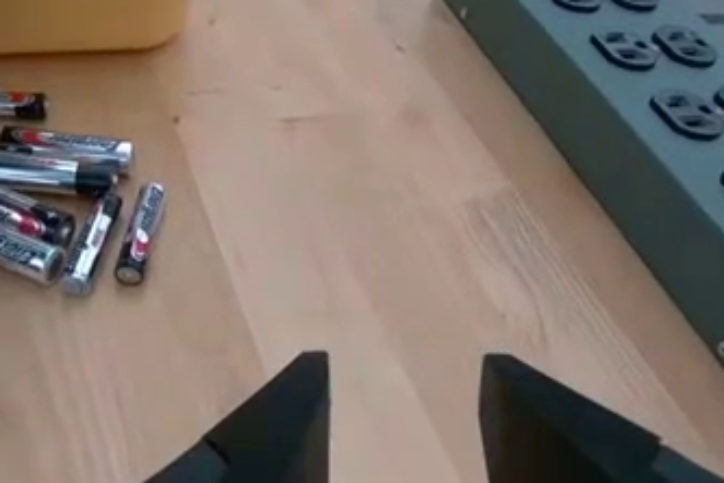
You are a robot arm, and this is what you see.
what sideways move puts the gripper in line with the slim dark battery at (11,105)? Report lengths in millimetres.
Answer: My estimate is 144 mm left.
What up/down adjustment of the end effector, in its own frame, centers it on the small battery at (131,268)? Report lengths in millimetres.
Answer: In the gripper frame, the vertical correction needed to align with the small battery at (131,268) is 33 mm down.
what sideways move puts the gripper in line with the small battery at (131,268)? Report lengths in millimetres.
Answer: My estimate is 82 mm left.
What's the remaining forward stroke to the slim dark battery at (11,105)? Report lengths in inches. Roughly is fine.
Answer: The slim dark battery at (11,105) is 7 in ahead.
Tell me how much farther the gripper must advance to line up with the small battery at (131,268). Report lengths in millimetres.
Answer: Close to 126 mm.
